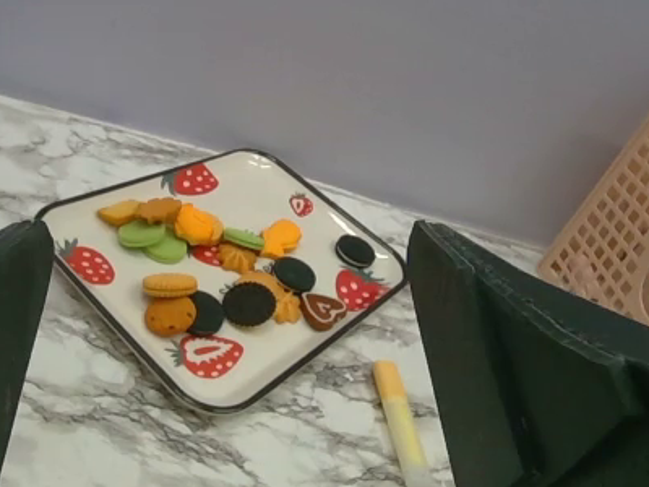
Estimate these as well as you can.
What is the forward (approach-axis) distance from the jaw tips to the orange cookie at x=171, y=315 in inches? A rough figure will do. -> 6
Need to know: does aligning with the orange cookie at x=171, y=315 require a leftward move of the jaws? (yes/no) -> yes
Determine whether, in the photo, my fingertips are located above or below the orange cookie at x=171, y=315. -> above
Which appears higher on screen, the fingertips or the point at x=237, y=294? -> the fingertips
